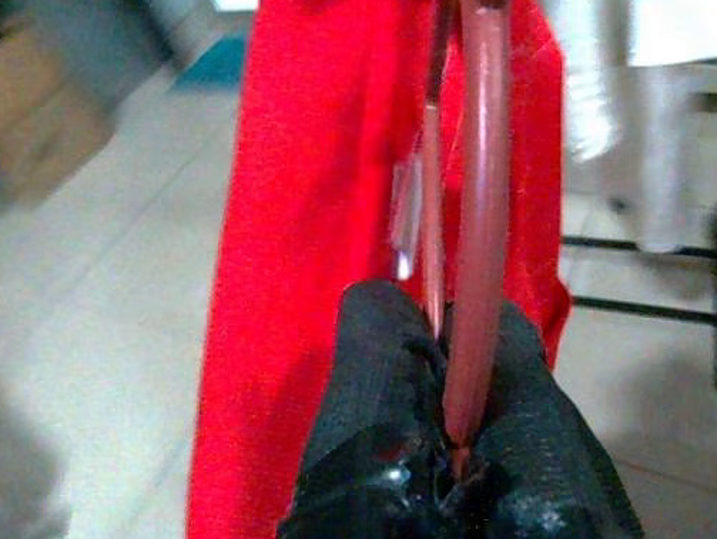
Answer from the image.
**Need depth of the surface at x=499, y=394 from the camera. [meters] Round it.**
about 0.07 m

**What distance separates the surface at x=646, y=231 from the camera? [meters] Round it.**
about 0.72 m

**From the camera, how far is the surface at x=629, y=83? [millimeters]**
about 567 mm

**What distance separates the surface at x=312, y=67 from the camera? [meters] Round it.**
about 0.13 m

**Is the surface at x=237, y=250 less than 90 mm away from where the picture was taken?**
nope

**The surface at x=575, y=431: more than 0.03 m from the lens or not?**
yep

